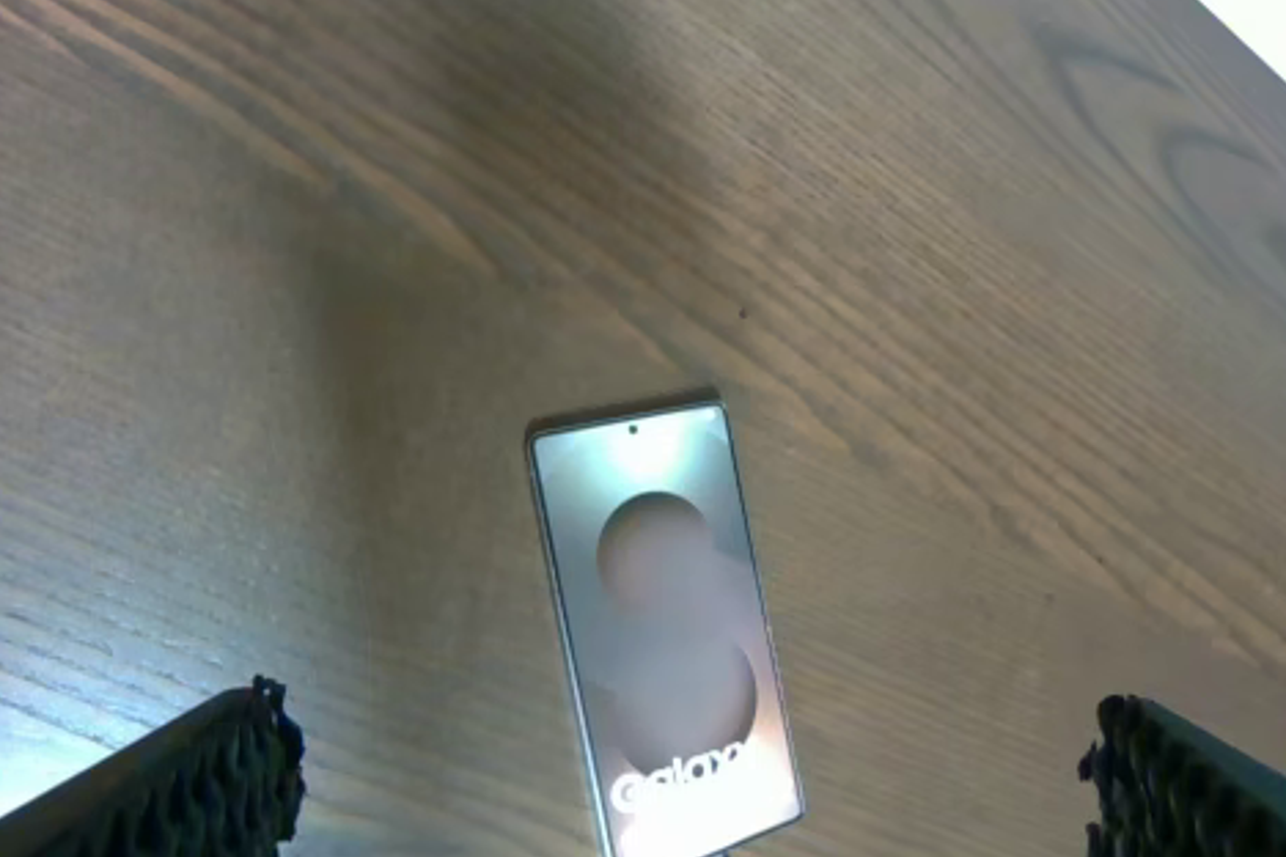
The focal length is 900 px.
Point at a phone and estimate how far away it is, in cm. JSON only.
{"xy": [666, 638], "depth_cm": 32.2}
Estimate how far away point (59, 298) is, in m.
0.26
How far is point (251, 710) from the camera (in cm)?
9.3
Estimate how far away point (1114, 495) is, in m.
0.45
